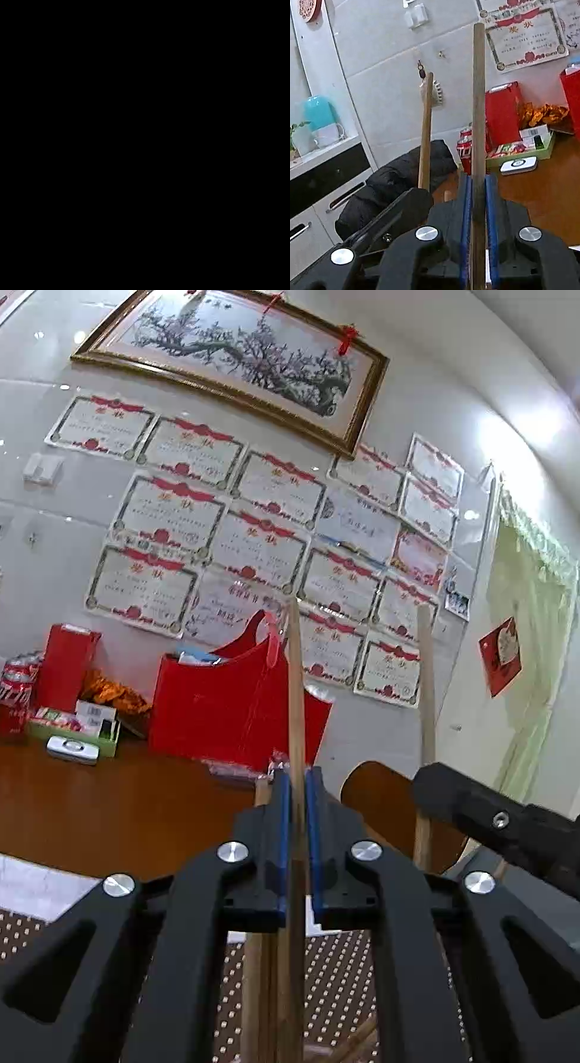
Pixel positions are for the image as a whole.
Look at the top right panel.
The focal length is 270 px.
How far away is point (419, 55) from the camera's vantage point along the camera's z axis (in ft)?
3.717

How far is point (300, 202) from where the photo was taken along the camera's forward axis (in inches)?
44.52

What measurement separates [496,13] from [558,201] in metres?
0.719

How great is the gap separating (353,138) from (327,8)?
74.9 cm

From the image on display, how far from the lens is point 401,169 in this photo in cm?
84.6

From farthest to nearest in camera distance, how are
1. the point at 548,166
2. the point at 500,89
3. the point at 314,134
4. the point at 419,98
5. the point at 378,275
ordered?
the point at 314,134 → the point at 419,98 → the point at 500,89 → the point at 548,166 → the point at 378,275

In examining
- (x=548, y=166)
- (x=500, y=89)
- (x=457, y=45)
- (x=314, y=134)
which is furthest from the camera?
(x=314, y=134)

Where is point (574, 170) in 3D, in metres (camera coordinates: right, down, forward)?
(0.325, 0.068, 0.586)

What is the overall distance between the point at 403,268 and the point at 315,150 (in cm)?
150.6

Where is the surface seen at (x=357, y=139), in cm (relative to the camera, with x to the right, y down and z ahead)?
(-42.6, -2.4, 146.2)

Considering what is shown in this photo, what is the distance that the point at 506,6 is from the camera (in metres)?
0.870

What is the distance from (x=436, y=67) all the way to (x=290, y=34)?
42.86 inches

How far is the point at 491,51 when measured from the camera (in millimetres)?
965

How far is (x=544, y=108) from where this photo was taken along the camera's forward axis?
0.851 meters

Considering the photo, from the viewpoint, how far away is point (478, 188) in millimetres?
121

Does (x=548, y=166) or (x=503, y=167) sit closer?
(x=548, y=166)

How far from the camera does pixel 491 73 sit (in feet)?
3.278

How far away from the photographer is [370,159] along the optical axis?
59.24 inches

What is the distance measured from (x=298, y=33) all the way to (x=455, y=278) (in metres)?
1.821

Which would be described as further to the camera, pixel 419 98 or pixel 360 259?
pixel 419 98

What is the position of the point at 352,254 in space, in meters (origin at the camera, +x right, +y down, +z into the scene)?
(-0.026, 0.034, 0.076)

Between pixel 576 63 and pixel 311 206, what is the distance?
4.062 ft

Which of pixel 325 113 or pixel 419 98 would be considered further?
pixel 325 113
